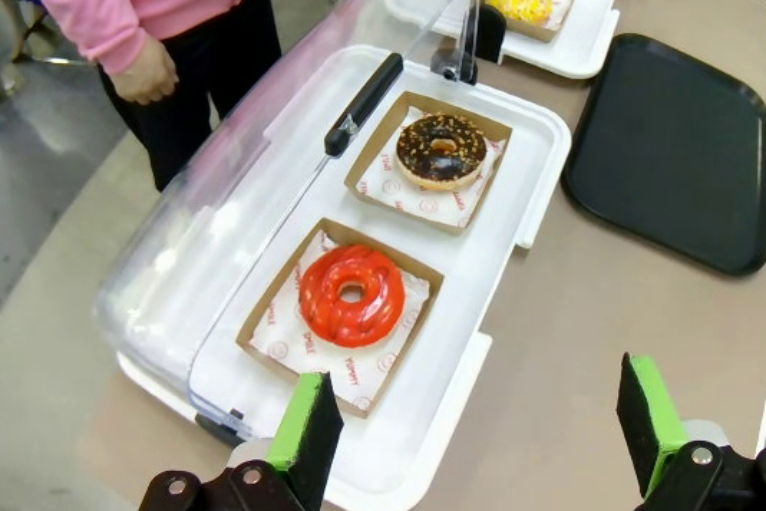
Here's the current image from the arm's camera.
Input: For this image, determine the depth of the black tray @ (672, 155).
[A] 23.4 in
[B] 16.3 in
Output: A
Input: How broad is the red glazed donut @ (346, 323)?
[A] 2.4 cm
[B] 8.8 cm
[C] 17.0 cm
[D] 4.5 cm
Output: B
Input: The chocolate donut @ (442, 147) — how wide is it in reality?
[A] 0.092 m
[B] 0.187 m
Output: A
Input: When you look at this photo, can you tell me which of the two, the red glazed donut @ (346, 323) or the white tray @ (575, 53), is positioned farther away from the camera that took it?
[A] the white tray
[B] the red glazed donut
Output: A
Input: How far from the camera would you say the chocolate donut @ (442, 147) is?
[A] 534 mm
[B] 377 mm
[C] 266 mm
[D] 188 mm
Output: A
